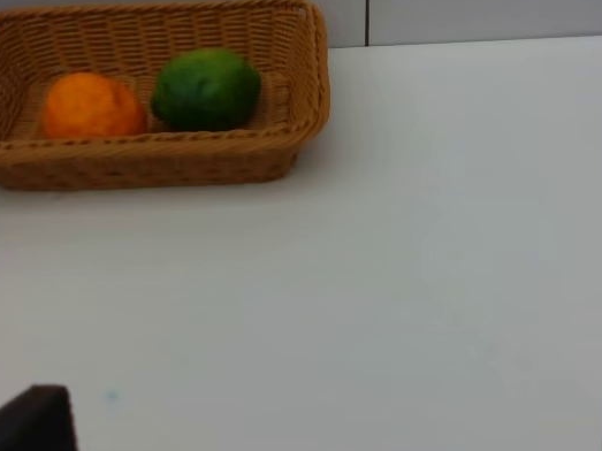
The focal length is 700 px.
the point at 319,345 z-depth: 448 mm
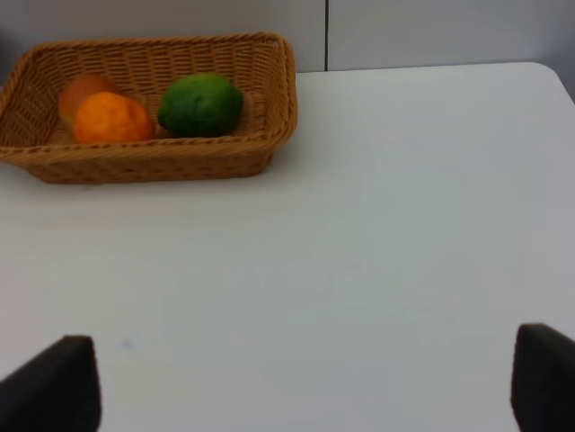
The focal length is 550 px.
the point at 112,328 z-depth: 440 mm
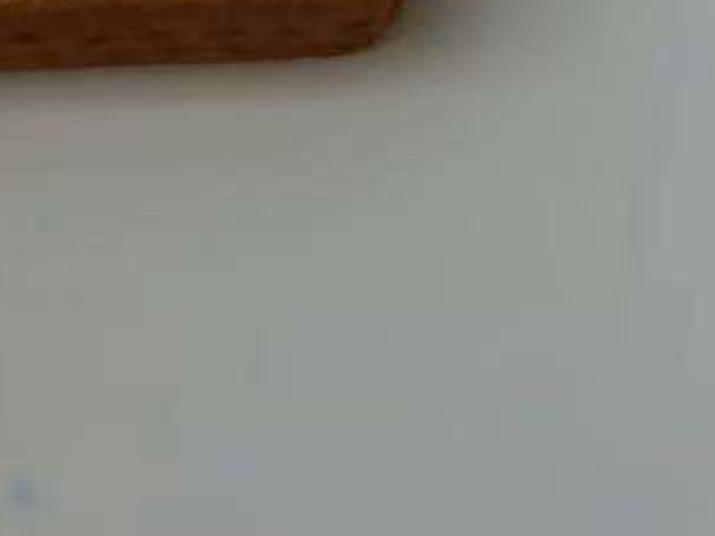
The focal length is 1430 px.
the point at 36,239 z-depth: 505 mm
